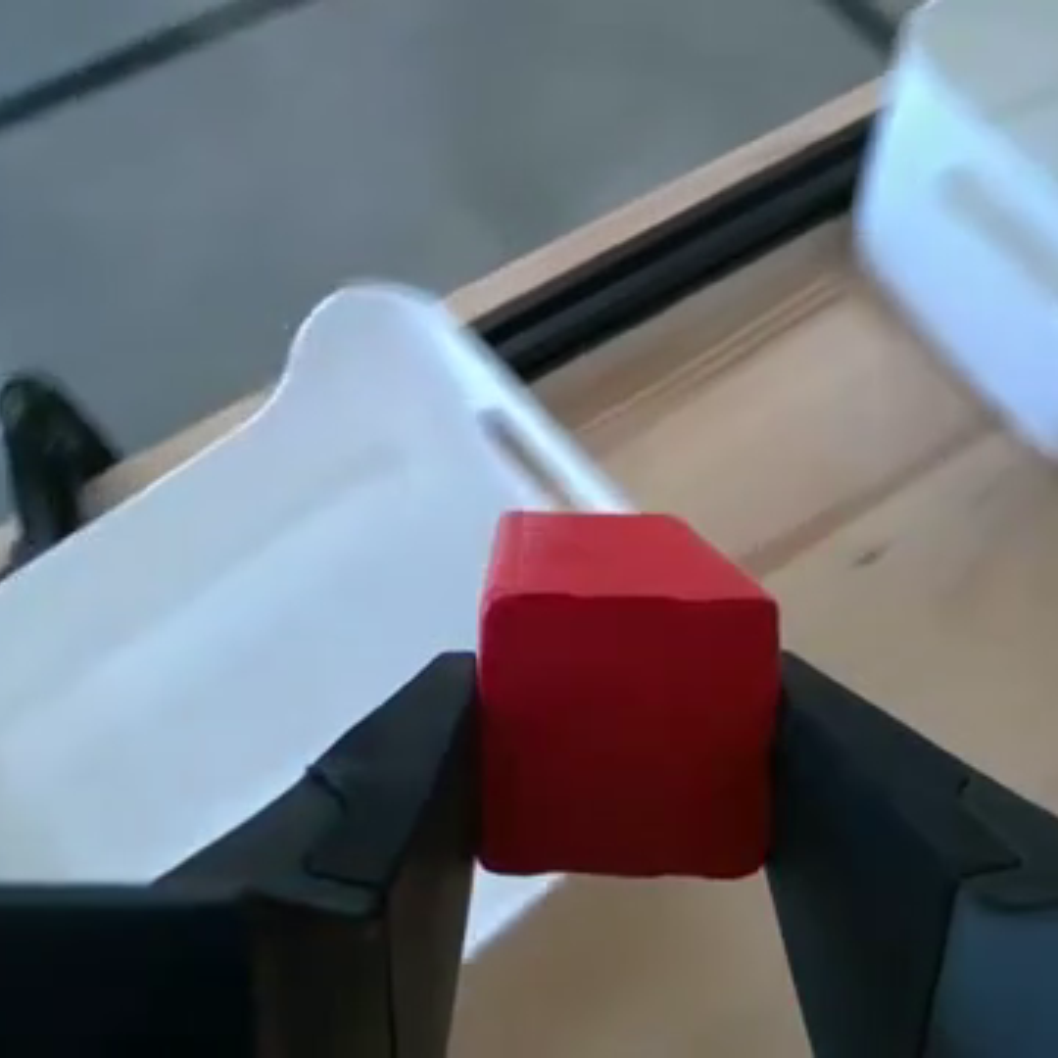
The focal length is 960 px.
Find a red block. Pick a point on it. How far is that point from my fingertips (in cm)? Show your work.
Where the fingertips would meet: at (617, 704), depth ≈ 11.0 cm
Red block: at (630, 627), depth ≈ 9.1 cm
Ahead = object depth - fingertip depth = 9.1 - 11.0 = -1.9 cm
Right of the fingertips ≈ -0.1 cm
Down from the fingertips ≈ -1.1 cm
Distance = sqrt(ahead^2 + right^2 + down^2) = sqrt((-1.9)^2 + (-0.1)^2 + (-1.1)^2) = 2.2 cm
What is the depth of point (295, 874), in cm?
6.0
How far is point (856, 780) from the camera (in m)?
0.075
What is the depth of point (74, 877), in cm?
25.9
